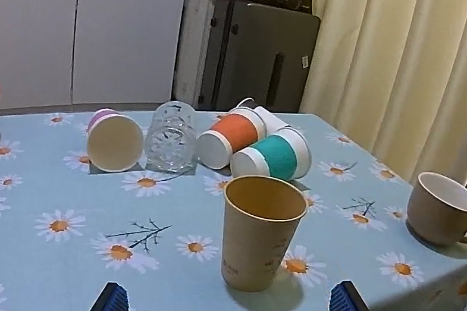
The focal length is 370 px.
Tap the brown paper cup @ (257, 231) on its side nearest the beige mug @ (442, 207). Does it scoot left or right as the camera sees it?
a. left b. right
a
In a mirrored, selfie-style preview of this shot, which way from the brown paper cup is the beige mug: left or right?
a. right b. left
b
